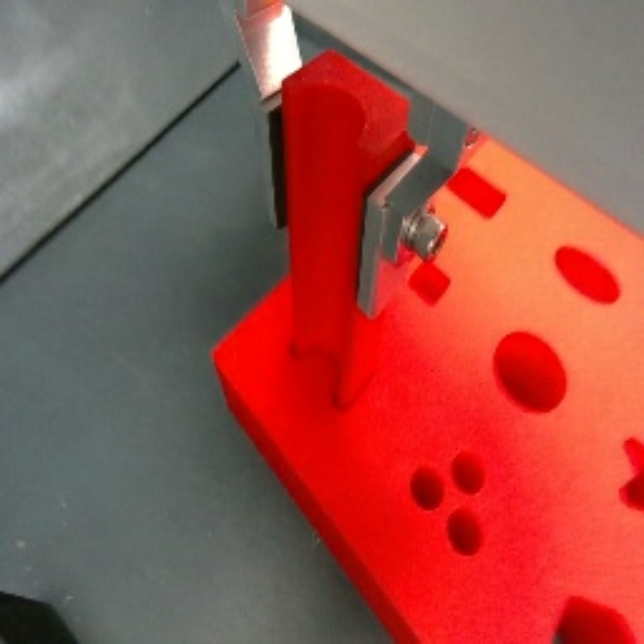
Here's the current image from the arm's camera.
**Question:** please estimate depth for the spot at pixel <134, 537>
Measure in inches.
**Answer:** about 8.4 in

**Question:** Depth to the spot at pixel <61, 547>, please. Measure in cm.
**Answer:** about 21.2 cm

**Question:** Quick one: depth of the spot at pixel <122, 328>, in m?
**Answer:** about 0.271 m

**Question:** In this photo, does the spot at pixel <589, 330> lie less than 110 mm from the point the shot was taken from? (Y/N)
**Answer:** N

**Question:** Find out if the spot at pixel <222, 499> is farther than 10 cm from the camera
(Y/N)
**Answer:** Y

